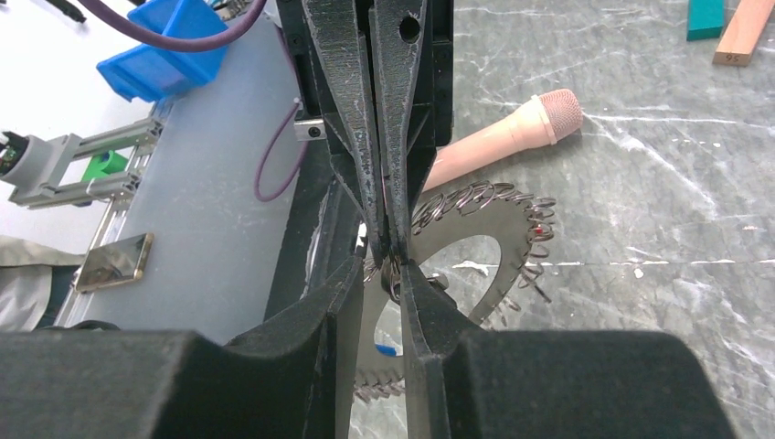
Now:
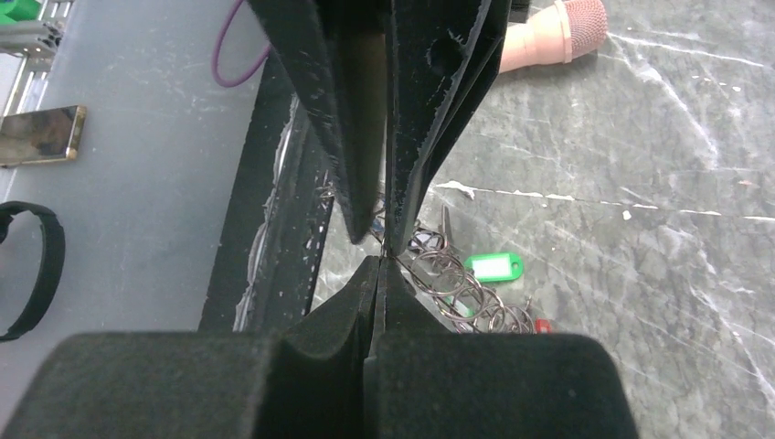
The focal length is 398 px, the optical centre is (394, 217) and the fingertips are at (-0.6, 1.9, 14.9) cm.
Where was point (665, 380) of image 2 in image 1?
out of view
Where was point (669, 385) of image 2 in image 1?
out of view
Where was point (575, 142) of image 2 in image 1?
[575, 211]
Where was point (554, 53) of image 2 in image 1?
[539, 137]
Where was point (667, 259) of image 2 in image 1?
[690, 313]
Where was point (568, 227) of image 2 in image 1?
[583, 291]
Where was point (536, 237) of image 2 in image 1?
[552, 305]
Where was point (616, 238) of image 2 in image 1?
[633, 297]
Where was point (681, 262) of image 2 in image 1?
[706, 315]
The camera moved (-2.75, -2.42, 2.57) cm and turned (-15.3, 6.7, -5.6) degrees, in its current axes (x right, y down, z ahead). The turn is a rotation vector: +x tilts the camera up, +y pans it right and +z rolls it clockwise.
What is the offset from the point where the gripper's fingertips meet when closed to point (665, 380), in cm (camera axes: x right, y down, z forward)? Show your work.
Same point in image 1: out of view, so can't triangulate
Estimated depth ≈ 27.9 cm
Right of the camera ≈ 19.3 cm
Down from the camera ≈ 11.5 cm
Offset = (right, down, depth) - fingertips = (19.3, 11.5, 27.9) - (-0.6, 1.9, 14.9) = (19.9, 9.6, 13.0) cm
Is that point where the fingertips would close? no
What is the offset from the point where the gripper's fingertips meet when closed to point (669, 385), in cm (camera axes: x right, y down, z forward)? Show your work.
Same point in image 1: out of view, so can't triangulate
Estimated depth ≈ 27.8 cm
Right of the camera ≈ 19.5 cm
Down from the camera ≈ 11.9 cm
Offset = (right, down, depth) - fingertips = (19.5, 11.9, 27.8) - (-0.6, 1.9, 14.9) = (20.1, 10.0, 12.9) cm
Is that point where the fingertips would close? no
